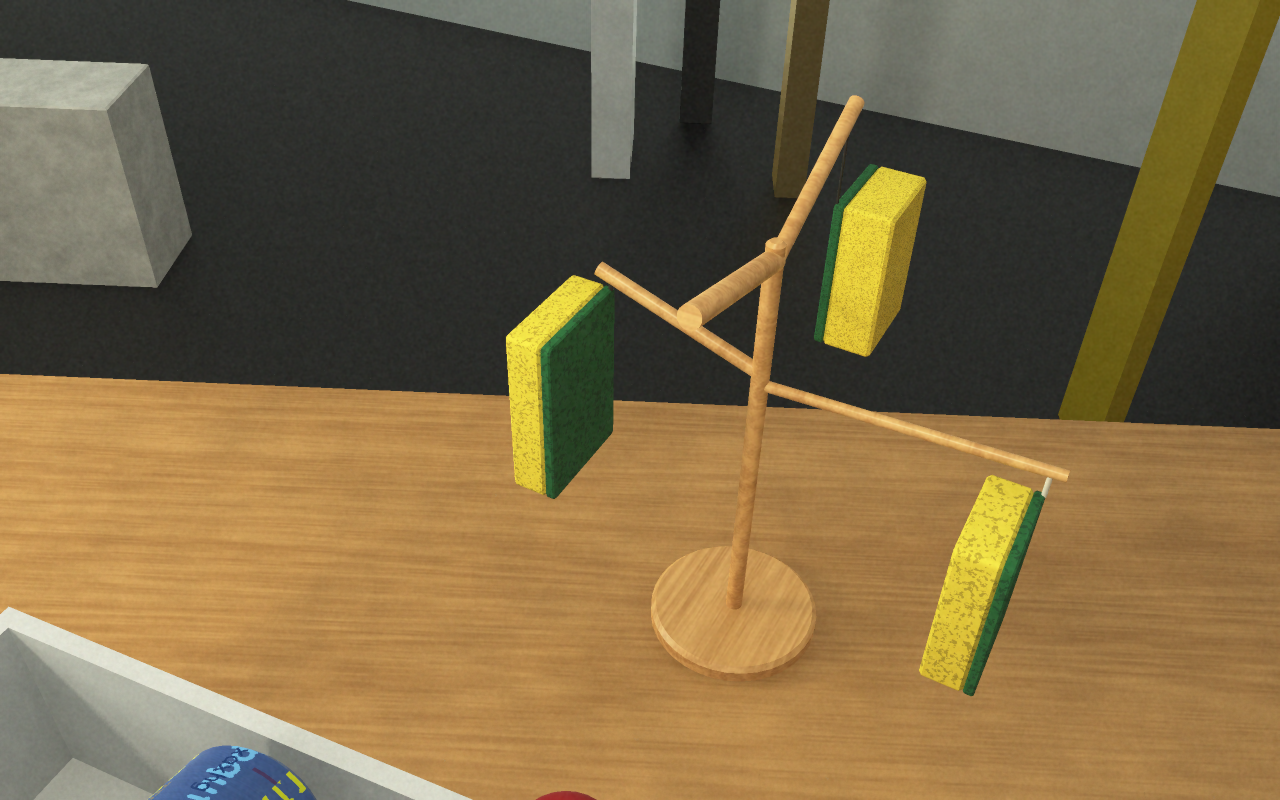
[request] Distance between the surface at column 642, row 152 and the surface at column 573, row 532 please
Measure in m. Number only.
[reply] 2.56
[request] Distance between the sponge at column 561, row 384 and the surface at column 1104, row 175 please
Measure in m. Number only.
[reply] 2.99
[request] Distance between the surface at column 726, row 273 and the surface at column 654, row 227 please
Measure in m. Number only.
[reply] 0.27
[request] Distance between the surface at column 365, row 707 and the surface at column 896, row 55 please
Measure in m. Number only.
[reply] 3.08
